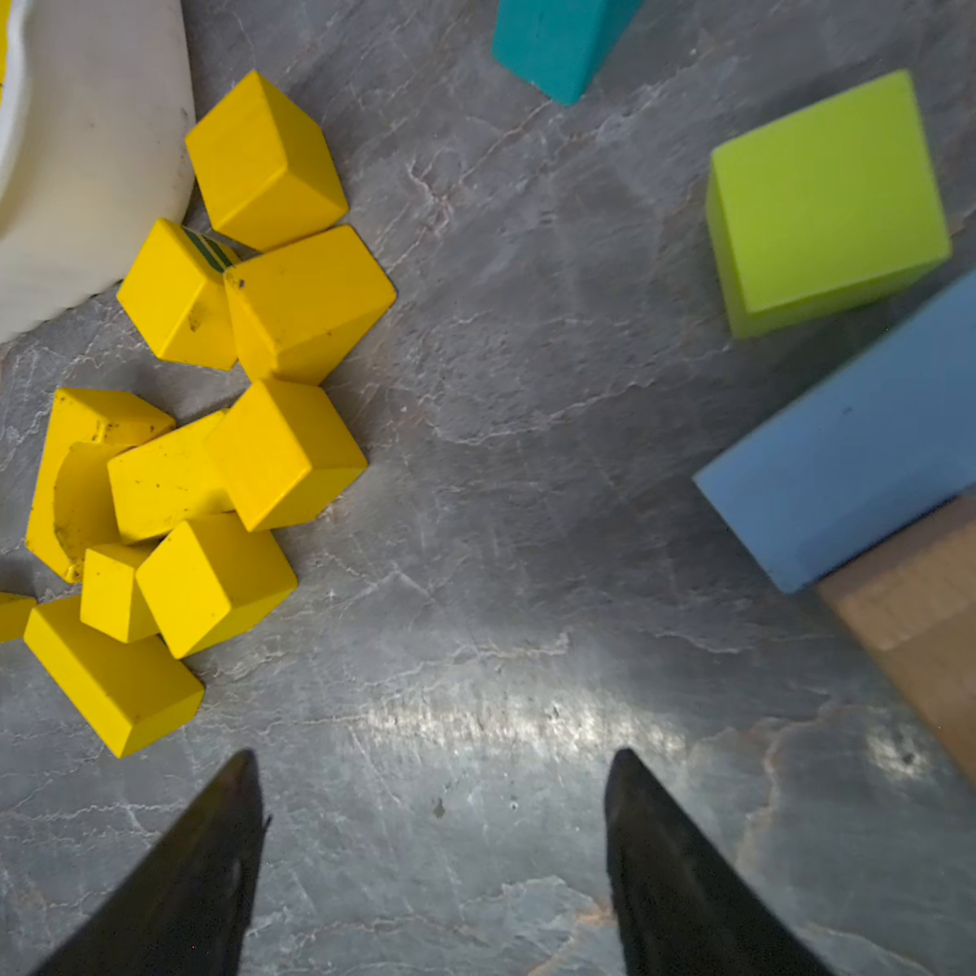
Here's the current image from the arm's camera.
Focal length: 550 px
Along the gripper's pointing direction, the green cube at (x=827, y=228) lies ahead of the fingertips by 0.040 metres.
Centering the claw on the green cube at (x=827, y=228) means moving it 0.068 metres right and 0.081 metres up.
In the photo, the yellow block at (x=128, y=686) is found to the left of the gripper.
Ignoring sideways offset, the yellow block at (x=128, y=686) is ahead of the fingertips along the approach axis by 0.073 metres.
